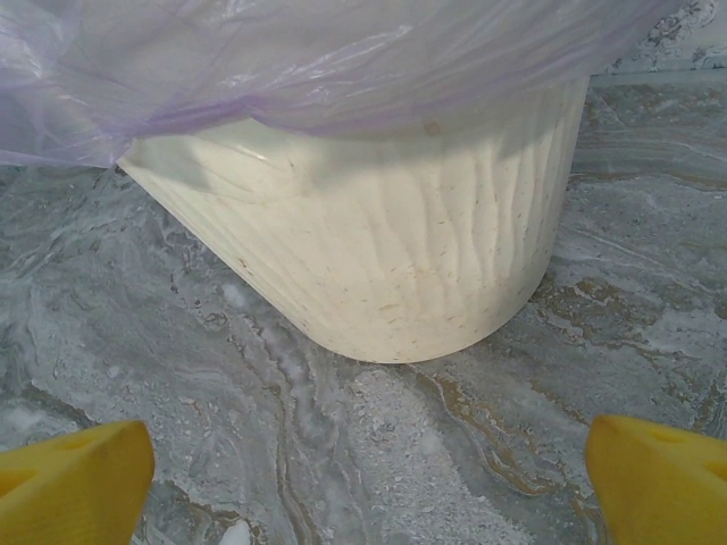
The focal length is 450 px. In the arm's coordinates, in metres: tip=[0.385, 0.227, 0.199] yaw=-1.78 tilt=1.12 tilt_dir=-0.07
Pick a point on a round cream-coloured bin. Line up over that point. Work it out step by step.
Round cream-coloured bin: pixel (398, 243)
Where the gripper would land: (468, 541)
Offset right in the image ≈ 0.004 m
Offset up in the image ≈ 0.076 m
Image right, in the arm's axes = (cos(yaw), sin(yaw)) = (cos(-1.78), sin(-1.78)) = (-0.208, -0.978)
Image up, in the arm's axes = (-sin(yaw), cos(yaw)) = (0.978, -0.208)
Move = offset right × image right + offset up × image up = 0.004 × (-0.208, -0.978) + 0.076 × (0.978, -0.208) = (0.073, -0.020) m
New position = tip + move = (0.385, 0.227) + (0.073, -0.020) = (0.458, 0.207) m
Length of the move = √(0.073² + (-0.020)²) = 0.076 m
Lined up to begin with (within 0.02 m)? 0.076 ≥ 0.02, so no
